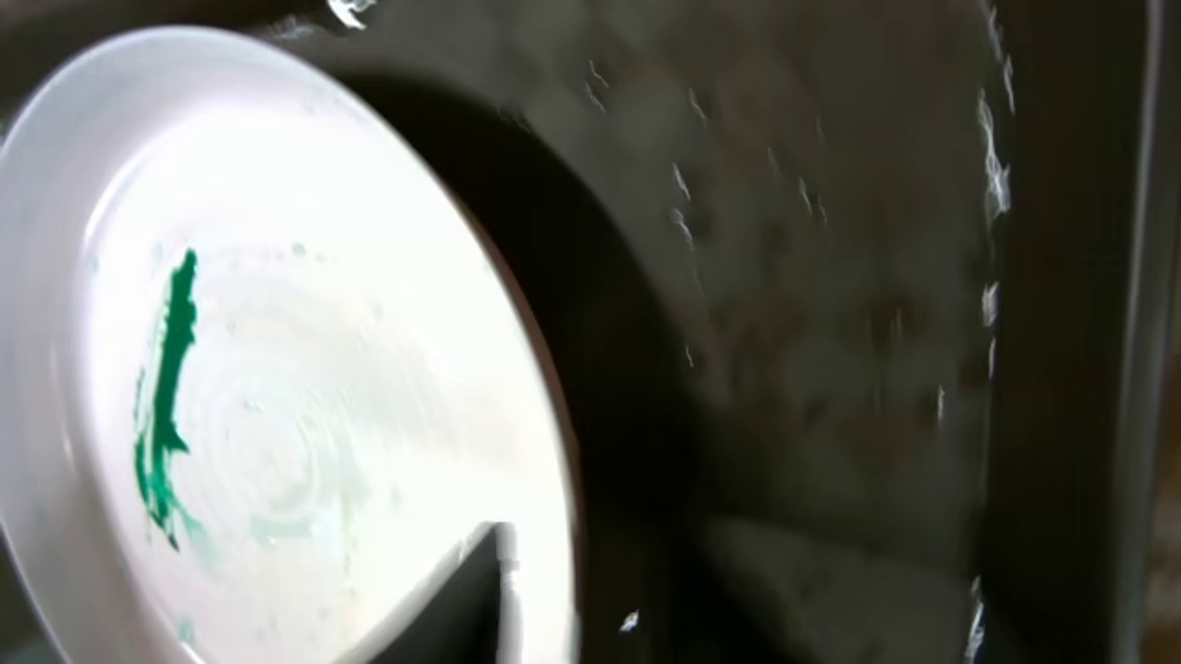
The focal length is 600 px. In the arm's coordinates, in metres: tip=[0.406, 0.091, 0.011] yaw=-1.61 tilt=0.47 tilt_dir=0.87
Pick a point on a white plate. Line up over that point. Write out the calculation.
White plate: at (277, 408)
Going straight down, the gripper lands at: (624, 499)
Error right in the picture ≈ -0.079 m
Error up in the picture ≈ 0.011 m
Picture right, in the arm's axes = (cos(yaw), sin(yaw)) = (cos(-1.61), sin(-1.61)) = (-0.039, -0.999)
Picture up, in the arm's axes = (-sin(yaw), cos(yaw)) = (0.999, -0.039)
Move = error right · picture right + error up · picture up = -0.079 · (-0.039, -0.999) + 0.011 · (0.999, -0.039) = (0.014, 0.078) m
New position = tip + move = (0.406, 0.091) + (0.014, 0.078) = (0.420, 0.169) m
Distance to move = √(0.014² + 0.078²) = 0.079 m
Lined up to begin with (within 0.02 m)? 0.079 ≥ 0.02, so no
